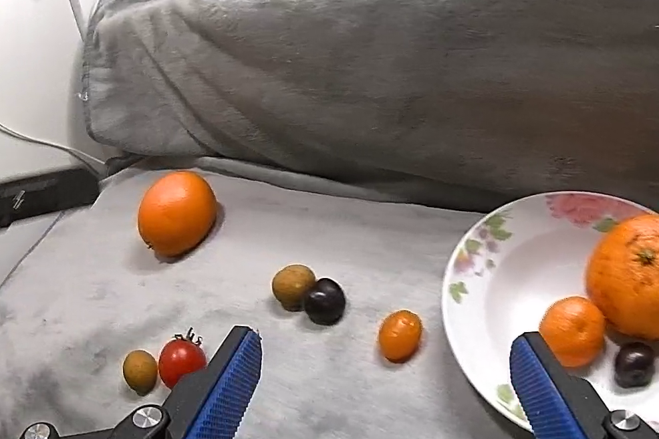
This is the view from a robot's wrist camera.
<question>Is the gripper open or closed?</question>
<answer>The gripper is open.</answer>
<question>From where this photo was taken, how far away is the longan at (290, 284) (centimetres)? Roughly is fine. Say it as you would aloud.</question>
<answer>Twenty-six centimetres</answer>
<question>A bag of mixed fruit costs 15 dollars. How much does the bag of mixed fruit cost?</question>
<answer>The bag of mixed fruit costs 15 dollars.</answer>
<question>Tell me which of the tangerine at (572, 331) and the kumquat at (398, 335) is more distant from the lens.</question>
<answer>The kumquat</answer>
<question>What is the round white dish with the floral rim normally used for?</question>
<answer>Serving or holding food</answer>
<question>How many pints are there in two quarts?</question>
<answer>Four pints</answer>
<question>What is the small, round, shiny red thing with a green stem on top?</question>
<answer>A cherry tomato</answer>
